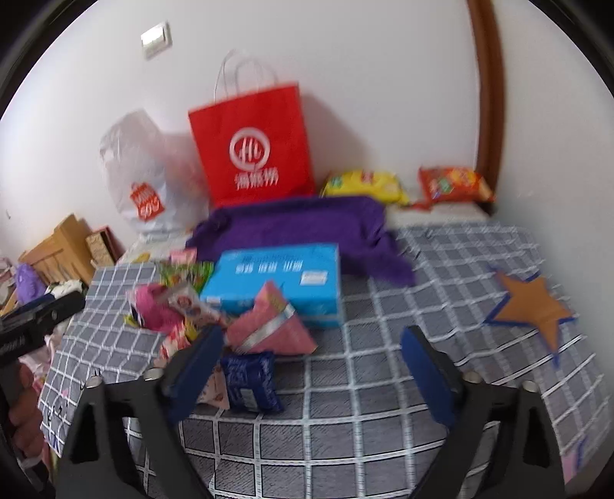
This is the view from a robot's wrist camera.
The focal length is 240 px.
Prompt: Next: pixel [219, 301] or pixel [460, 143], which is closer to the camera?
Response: pixel [219, 301]

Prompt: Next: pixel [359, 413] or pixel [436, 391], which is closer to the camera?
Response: pixel [436, 391]

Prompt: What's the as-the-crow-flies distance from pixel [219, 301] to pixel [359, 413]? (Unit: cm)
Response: roughly 17.9 centimeters

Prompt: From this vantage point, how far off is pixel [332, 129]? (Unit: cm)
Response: roughly 48.8 centimeters

